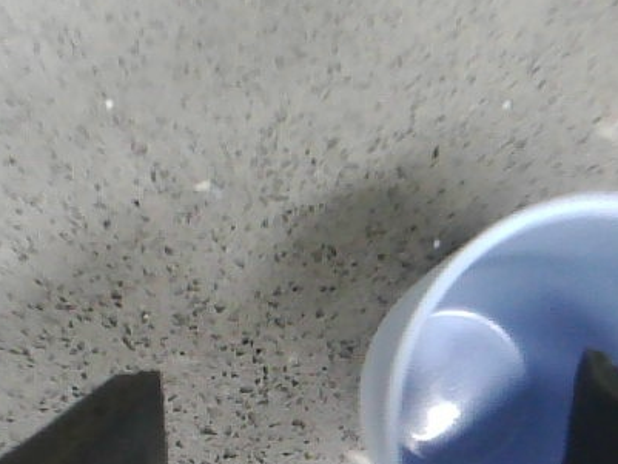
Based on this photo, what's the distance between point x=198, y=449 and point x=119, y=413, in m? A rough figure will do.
Approximately 0.13 meters.

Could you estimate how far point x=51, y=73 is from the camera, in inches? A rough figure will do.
Estimated at 9 inches.

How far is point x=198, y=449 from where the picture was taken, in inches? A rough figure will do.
That's 9 inches.

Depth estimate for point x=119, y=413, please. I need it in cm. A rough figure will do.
Depth: 10 centimeters.

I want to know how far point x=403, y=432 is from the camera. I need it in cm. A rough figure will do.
Its depth is about 23 centimeters.

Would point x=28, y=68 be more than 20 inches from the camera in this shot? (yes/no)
No.

